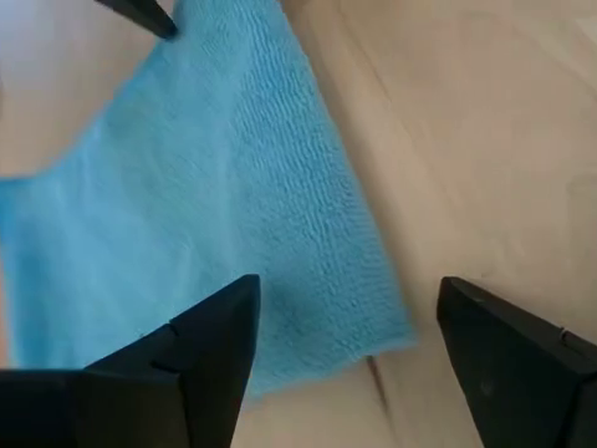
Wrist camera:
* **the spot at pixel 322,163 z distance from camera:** 12.2 cm
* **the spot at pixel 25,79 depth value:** 24.6 cm
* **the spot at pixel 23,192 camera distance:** 22.0 cm
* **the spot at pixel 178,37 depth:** 15.7 cm
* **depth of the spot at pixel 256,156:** 13.4 cm
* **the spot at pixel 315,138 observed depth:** 12.3 cm
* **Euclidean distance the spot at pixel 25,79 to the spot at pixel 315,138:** 21.7 cm
